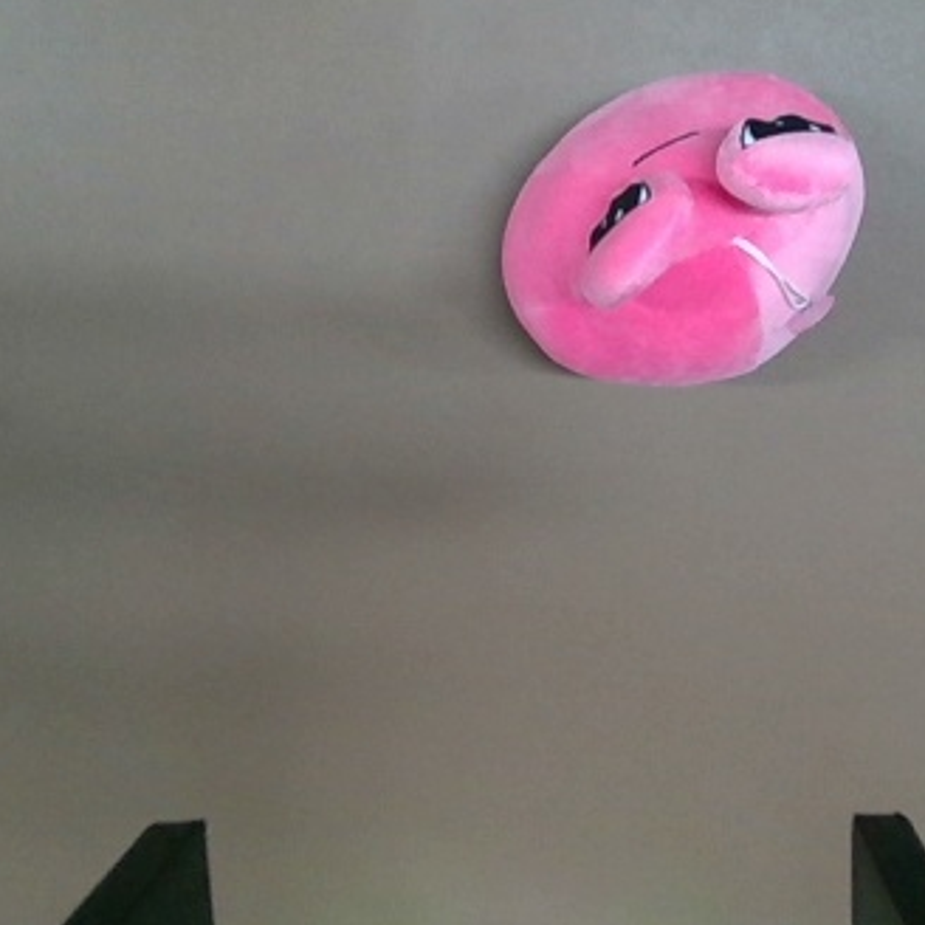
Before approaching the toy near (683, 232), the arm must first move 5 centimetres right and 11 centimetres up.
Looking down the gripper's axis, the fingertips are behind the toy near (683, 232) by 37 centimetres.
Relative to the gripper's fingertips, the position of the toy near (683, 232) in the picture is higher.
